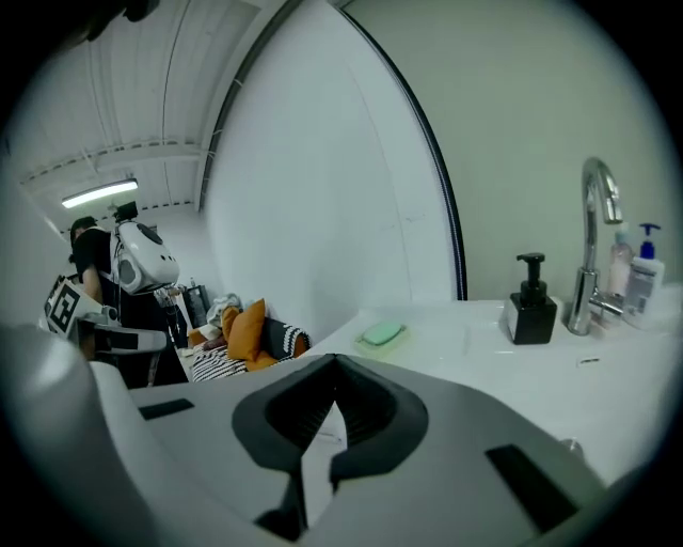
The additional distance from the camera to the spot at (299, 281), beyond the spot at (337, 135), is 0.308 metres.
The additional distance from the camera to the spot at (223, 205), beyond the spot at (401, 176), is 1.044 metres.
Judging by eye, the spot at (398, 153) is 0.305 metres from the camera.
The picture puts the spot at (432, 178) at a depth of 0.278 metres.
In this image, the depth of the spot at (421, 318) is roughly 0.331 metres.
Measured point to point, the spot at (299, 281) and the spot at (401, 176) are 0.552 metres apart.
